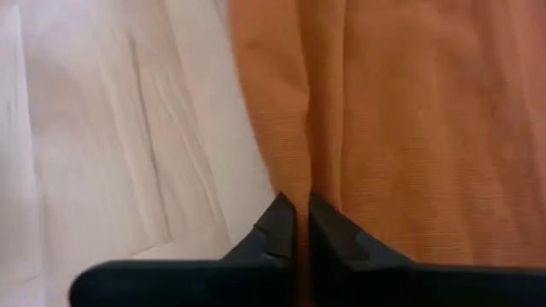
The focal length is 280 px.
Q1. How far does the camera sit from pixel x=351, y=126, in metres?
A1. Around 0.115 metres.

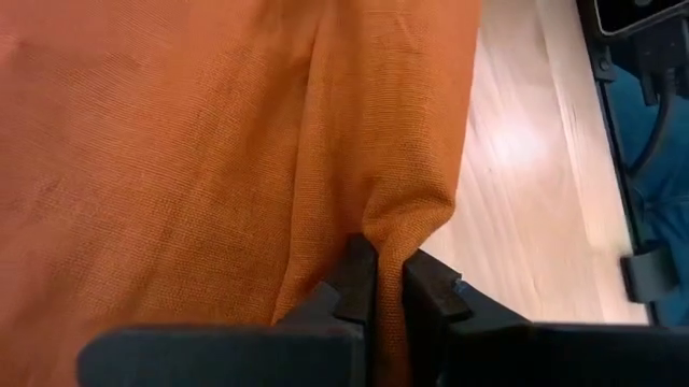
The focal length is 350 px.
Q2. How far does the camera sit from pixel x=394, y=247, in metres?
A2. Around 0.090 metres.

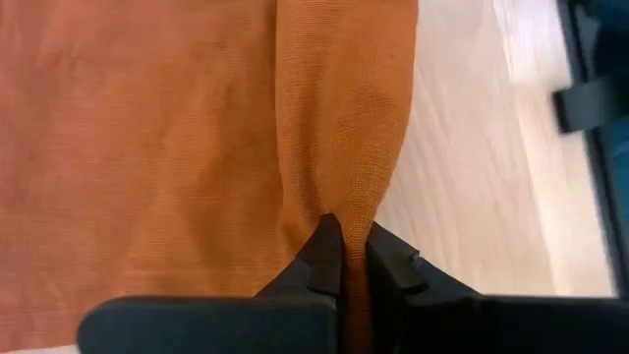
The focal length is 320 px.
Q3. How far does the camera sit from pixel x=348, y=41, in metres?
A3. Around 0.112 metres.

